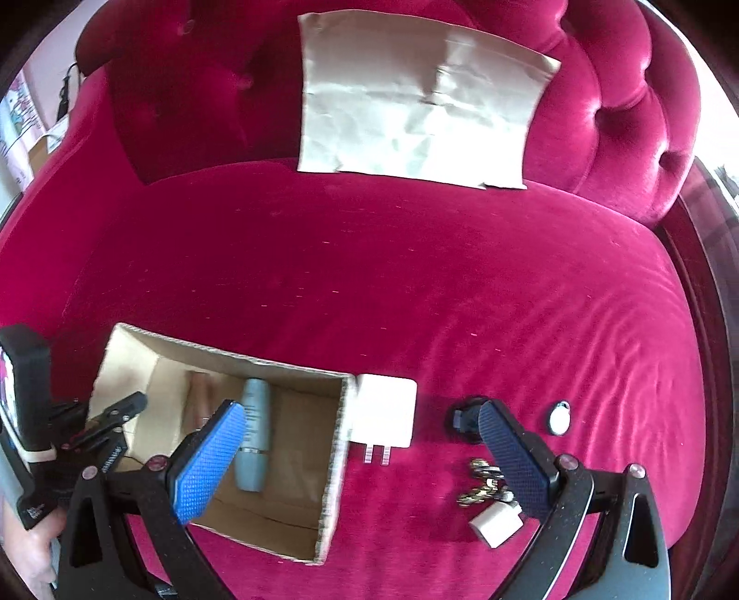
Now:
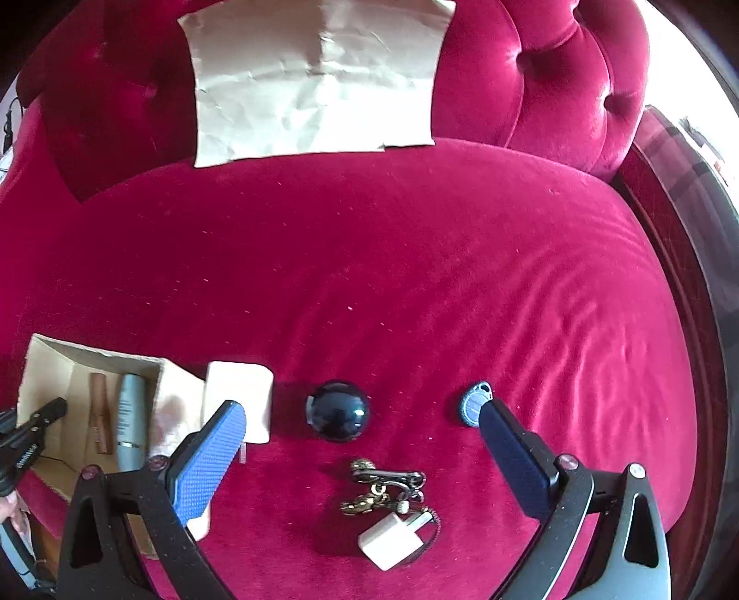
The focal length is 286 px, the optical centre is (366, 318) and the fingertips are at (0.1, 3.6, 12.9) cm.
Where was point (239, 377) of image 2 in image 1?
[390, 389]
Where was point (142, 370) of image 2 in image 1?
[271, 376]
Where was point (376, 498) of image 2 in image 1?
[488, 490]
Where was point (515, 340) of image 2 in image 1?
[585, 370]
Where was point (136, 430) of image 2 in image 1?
[263, 437]
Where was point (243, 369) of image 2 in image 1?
[394, 383]
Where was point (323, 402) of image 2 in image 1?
[469, 414]
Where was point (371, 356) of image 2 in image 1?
[489, 376]
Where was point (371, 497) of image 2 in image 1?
[484, 490]
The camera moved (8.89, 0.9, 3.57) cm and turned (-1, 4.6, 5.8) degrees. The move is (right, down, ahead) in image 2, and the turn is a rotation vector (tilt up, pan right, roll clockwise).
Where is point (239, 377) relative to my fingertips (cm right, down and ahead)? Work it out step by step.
Match in image 1: (390, 389)
Lens distortion: too large to triangulate
Estimated depth ≈ 16.9 cm
Right of the camera ≈ -8.2 cm
Down from the camera ≈ 3.8 cm
Offset = (right, down, depth) − fingertips = (-8.2, 3.8, 16.9) − (0.1, 3.6, 12.9) = (-8.3, 0.2, 4.0) cm
Would closing now pinch that exact spot? no
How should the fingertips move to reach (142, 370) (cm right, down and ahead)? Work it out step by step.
Match in image 1: (271, 376)
Lens distortion: too large to triangulate
Estimated depth ≈ 14.8 cm
Right of the camera ≈ -15.3 cm
Down from the camera ≈ 3.5 cm
Offset = (right, down, depth) − fingertips = (-15.3, 3.5, 14.8) − (0.1, 3.6, 12.9) = (-15.4, -0.1, 1.9) cm
Would closing now pinch that exact spot? no
